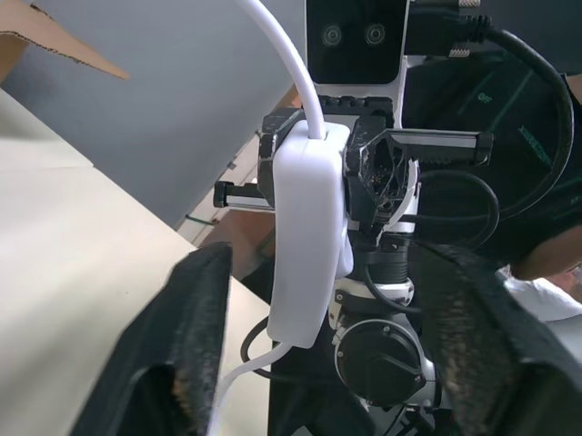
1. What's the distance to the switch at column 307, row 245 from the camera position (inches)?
3.3 inches, roughly.
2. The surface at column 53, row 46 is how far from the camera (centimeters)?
The surface at column 53, row 46 sits about 38.5 centimeters away.
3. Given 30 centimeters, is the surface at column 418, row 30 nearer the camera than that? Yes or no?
Yes
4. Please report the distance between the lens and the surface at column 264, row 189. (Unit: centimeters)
About 8.9 centimeters.
